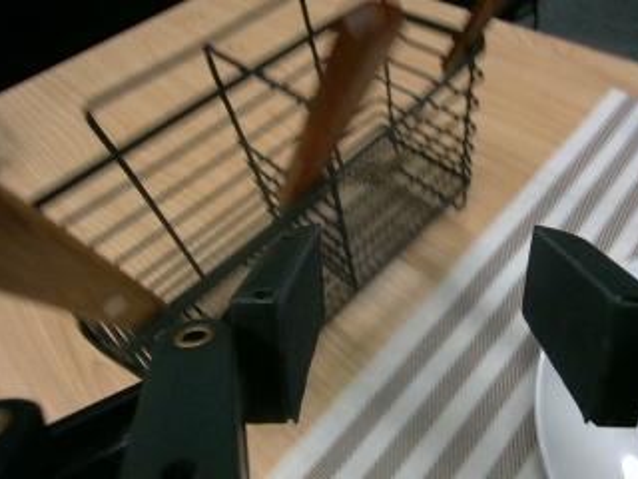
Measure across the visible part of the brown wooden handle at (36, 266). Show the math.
Physical span: about 1.6 cm
Edges: (17, 294), (62, 231)
Span in pixels = sqrt((62 - 17)^2 + (294 - 231)^2) = 77 px
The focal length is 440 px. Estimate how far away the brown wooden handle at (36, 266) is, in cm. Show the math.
Distance = focal length * physical span / span in pixels = 440 * 1.6 / 77 = 9.1 cm
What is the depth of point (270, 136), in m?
0.377
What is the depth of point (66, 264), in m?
0.097
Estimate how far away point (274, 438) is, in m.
0.229
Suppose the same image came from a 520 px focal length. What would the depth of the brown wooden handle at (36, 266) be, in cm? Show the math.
Distance = focal length * physical span / span in pixels = 520 * 1.6 / 77 = 10.8 cm
